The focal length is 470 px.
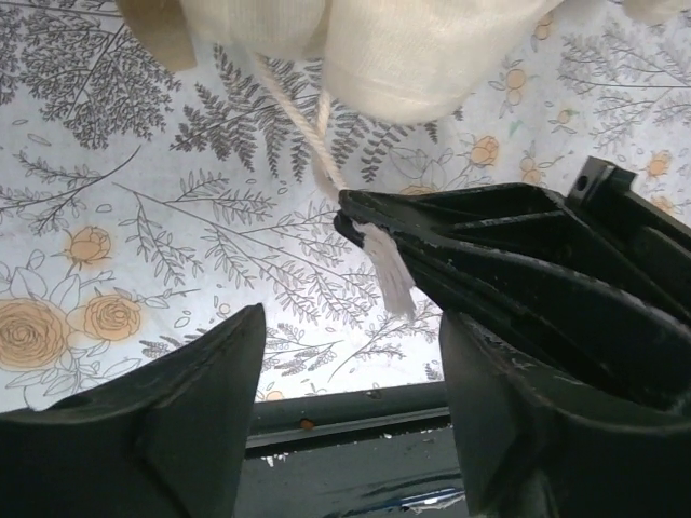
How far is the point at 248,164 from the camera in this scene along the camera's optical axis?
0.240 m

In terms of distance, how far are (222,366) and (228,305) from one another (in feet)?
0.522

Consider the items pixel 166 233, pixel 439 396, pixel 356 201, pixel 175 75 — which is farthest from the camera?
pixel 439 396

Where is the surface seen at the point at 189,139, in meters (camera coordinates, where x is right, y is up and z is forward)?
(-0.076, 0.058, 0.229)

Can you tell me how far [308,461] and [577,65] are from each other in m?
0.300

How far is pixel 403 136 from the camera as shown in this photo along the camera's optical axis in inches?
10.13

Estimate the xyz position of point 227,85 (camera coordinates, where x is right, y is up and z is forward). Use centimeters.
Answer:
(-5.7, 8.3, 22.6)

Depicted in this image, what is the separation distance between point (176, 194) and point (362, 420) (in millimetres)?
188

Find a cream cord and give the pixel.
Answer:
(383,266)

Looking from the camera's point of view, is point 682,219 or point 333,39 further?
point 682,219

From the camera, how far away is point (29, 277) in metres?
0.229

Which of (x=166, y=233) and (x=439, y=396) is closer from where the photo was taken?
(x=166, y=233)

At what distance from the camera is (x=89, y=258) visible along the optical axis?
233mm

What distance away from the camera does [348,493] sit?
0.322 metres

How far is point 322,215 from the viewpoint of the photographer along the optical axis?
258 mm

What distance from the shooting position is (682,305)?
0.117 metres

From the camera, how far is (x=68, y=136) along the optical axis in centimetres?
21.5

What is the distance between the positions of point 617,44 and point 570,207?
178mm
